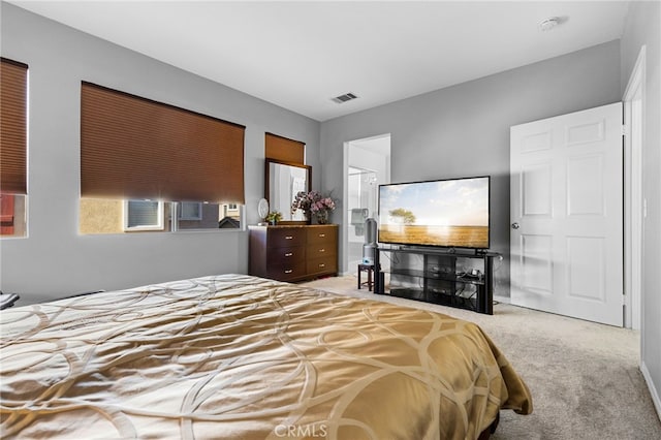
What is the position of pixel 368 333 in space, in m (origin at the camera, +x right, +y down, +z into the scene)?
(0.14, 0.41, 1.13)

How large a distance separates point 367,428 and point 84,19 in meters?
3.92

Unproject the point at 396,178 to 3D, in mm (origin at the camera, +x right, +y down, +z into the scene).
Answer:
(998, -637, 4773)

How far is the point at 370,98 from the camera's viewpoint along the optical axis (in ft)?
15.4

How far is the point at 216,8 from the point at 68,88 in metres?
1.58

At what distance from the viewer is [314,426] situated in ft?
2.08

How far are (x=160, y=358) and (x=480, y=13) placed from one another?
3.44 meters

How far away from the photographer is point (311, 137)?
18.2ft

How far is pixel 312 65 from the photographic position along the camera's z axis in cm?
368

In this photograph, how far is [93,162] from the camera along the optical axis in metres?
3.07

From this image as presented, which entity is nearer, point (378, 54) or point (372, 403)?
point (372, 403)

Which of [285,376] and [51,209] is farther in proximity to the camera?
[51,209]

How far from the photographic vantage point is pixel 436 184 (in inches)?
152

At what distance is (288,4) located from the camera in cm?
266

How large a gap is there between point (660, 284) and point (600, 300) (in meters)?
1.59

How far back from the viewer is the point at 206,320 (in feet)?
4.15

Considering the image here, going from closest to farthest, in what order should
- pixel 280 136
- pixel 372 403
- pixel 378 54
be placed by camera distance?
pixel 372 403 → pixel 378 54 → pixel 280 136

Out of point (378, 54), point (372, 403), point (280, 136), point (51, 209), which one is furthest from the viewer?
point (280, 136)

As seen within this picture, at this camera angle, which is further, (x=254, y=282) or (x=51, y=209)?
(x=51, y=209)

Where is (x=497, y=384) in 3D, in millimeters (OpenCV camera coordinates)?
(638, 630, 1199)

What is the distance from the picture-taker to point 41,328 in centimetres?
119

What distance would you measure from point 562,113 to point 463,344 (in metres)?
3.43

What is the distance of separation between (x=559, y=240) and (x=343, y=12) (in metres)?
3.06
